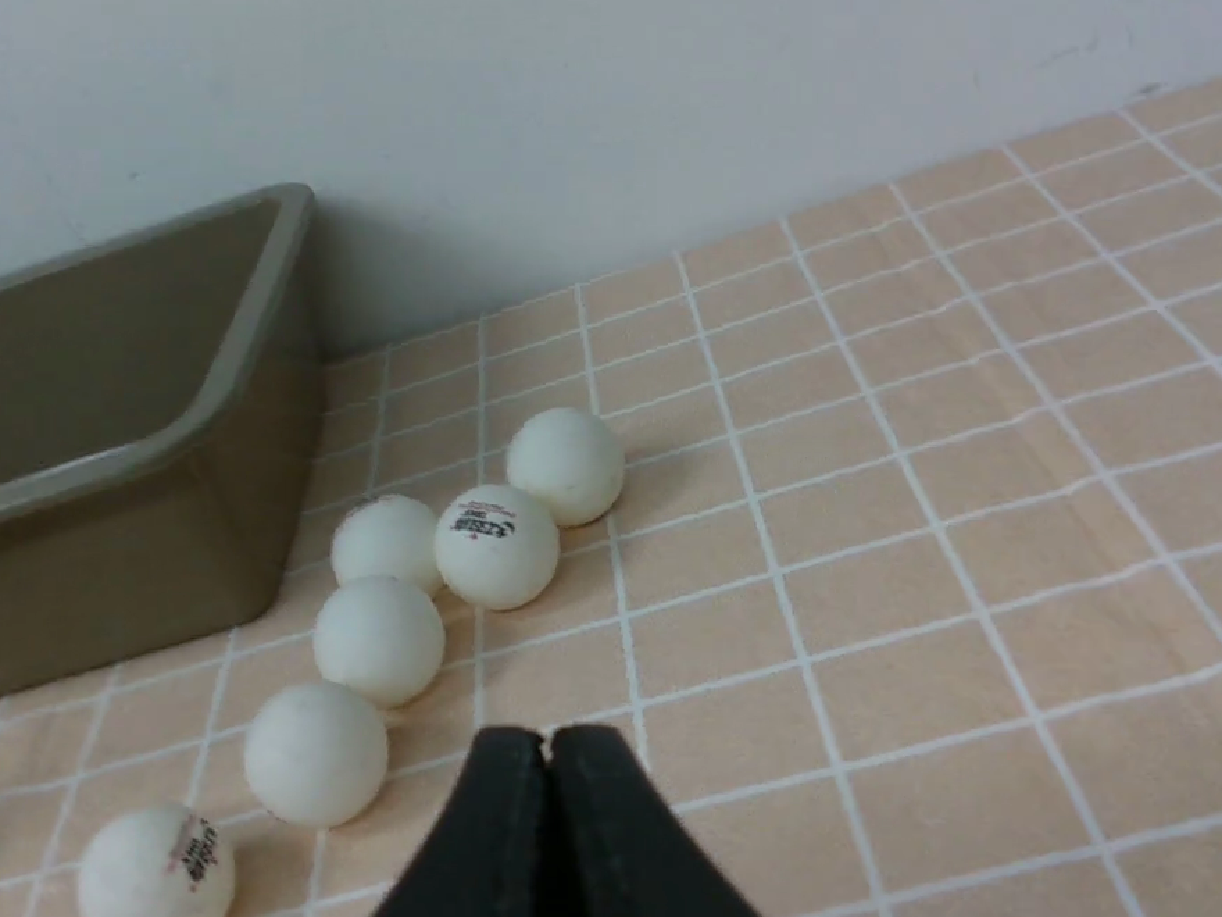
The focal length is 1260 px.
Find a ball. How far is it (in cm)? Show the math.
Location: (315, 737)
Opposite edges: (315, 682), (315, 827)
Apparent size = 827 - 682 = 145 px
Actual size ≈ 3.9 cm
Depth = focal length * actual size / apparent size = 1260 * 3.9 / 145 = 33.9 cm
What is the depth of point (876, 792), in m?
0.300
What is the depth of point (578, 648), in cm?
37.7
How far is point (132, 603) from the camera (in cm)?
43.5
